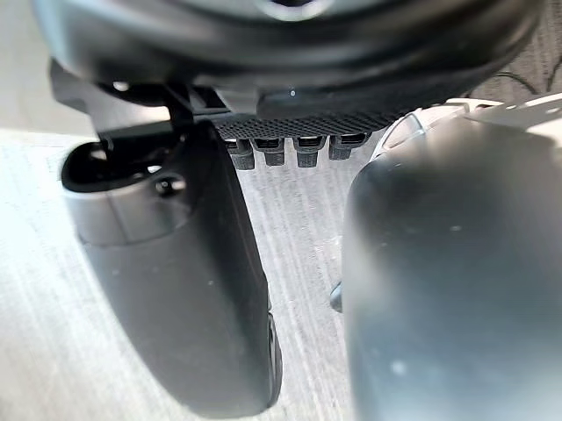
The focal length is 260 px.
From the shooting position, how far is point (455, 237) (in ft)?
0.21

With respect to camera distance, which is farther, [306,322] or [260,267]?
[306,322]

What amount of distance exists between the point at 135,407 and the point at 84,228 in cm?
107.4

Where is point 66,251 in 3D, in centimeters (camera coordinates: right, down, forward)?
(-63.3, 11.0, 75.8)

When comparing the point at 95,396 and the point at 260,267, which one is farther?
the point at 95,396

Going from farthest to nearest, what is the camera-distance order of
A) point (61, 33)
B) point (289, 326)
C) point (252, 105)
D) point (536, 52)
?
point (289, 326), point (536, 52), point (252, 105), point (61, 33)

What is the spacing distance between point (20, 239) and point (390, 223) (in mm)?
1102

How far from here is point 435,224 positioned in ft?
0.23

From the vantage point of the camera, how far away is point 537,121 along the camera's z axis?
3.85 inches

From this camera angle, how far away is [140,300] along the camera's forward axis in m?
0.05

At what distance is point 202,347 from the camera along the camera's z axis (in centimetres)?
5.9

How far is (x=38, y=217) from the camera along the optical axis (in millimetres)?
758

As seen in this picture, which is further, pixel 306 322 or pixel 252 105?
pixel 306 322

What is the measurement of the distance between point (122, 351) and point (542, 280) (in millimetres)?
985

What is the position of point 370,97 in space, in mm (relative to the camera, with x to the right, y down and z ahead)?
(18, -24, 55)

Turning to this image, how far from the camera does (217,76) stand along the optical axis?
50 millimetres

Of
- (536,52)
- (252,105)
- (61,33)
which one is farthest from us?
(536,52)

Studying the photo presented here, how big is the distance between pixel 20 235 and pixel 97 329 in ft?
1.20

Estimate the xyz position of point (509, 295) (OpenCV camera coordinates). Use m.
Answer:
(0.055, 0.020, 0.064)

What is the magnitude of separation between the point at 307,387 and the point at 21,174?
0.99 m

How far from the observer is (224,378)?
6.6 cm

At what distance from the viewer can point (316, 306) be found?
0.64m
